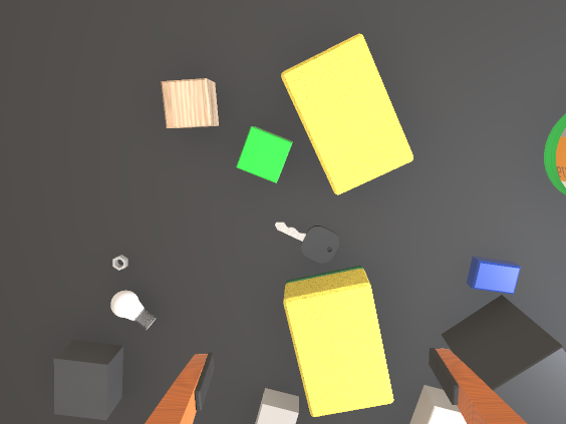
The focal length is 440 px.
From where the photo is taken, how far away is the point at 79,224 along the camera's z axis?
1.087 ft

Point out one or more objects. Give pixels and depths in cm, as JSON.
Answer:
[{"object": "box", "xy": [532, 376], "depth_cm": 25.1}, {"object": "key", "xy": [314, 242], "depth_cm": 32.2}, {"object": "sponge", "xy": [337, 341], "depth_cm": 29.6}, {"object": "block", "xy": [190, 103], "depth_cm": 28.2}, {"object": "cube", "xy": [264, 153], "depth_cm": 28.7}]

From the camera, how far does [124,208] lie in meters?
0.328

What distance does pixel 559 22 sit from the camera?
0.290 metres

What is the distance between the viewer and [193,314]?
341 mm

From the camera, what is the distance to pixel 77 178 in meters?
0.325

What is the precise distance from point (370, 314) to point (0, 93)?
301 mm

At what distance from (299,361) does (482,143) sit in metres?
0.197

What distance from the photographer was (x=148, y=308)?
341mm

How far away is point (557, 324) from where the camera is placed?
0.328 metres

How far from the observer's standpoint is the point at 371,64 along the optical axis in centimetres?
27.1

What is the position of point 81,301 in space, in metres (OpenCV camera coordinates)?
(-0.156, 0.070, 0.343)

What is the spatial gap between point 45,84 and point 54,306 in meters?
0.166

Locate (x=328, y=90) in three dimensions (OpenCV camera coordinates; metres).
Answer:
(0.028, -0.075, 0.275)

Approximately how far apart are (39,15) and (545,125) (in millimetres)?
354
